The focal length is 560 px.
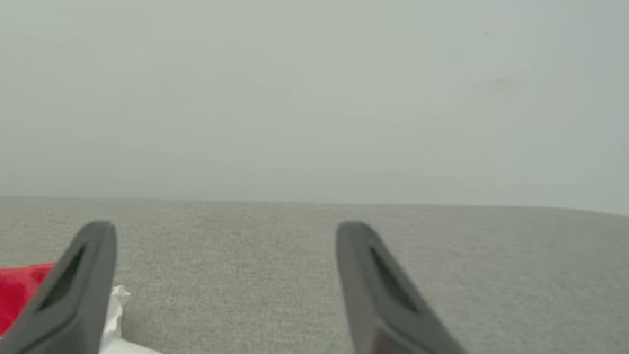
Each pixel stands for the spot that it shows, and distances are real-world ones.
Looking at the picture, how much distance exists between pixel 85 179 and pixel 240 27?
261 mm

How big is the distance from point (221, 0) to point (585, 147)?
0.438 meters

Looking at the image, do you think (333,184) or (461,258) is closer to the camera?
(461,258)

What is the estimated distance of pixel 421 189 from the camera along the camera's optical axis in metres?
0.680

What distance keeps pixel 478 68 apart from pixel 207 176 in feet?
1.053

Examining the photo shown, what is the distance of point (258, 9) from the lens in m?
0.587

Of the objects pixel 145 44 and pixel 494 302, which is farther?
pixel 145 44

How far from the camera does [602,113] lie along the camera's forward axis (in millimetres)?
663

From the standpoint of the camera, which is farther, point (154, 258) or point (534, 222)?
point (534, 222)

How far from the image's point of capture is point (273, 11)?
58.9 cm

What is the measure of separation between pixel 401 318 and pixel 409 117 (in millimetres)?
575

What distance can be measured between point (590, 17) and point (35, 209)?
1.909 ft

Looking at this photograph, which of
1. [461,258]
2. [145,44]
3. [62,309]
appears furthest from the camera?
[145,44]

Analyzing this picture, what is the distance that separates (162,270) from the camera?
35.9 centimetres

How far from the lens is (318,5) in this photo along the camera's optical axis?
23.29 inches

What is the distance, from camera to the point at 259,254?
391 millimetres

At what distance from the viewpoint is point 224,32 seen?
59.1cm

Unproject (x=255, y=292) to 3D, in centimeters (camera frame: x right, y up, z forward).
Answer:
(-3.7, -7.3, 34.3)

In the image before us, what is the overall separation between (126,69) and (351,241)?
555 millimetres

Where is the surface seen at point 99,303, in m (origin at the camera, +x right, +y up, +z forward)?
(-0.036, -0.021, 0.088)

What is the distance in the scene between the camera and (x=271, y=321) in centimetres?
31.9

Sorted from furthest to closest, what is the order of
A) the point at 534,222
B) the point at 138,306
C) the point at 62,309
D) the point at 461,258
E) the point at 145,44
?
the point at 145,44 → the point at 534,222 → the point at 461,258 → the point at 138,306 → the point at 62,309

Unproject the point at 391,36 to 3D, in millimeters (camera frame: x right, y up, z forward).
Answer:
(79, 148, 611)
